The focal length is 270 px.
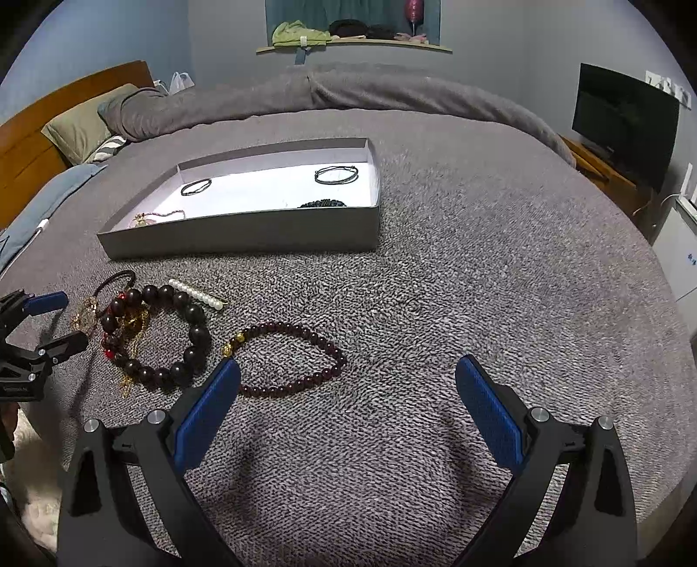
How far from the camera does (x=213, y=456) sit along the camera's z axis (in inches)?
4.53

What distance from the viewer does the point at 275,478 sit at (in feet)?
0.362

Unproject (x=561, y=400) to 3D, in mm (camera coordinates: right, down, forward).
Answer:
(142, 75, 120)

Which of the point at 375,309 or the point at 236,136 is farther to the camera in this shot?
the point at 236,136

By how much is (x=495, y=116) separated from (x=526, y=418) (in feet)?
2.690

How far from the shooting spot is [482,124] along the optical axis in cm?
54.6

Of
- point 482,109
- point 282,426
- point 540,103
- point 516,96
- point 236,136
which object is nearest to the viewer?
point 282,426

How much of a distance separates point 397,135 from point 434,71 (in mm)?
1103

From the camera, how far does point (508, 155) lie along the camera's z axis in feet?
1.250

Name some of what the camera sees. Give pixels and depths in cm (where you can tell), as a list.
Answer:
- dark beaded bracelet (323,204)
- pearl hairpin (196,293): 16.9 cm
- small maroon bead bracelet (288,362)
- wooden headboard (35,133)
- black TV (623,127)

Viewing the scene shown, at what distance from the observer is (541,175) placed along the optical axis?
31.7cm

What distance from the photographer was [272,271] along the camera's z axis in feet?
0.607

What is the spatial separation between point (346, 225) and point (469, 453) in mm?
165

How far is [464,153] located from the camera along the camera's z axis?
36.4 cm

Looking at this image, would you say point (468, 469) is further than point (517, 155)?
No

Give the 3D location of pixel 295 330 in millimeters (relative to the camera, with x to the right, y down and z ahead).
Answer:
(-30, 27, 161)

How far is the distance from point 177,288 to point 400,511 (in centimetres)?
20.4

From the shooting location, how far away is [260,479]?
109 millimetres
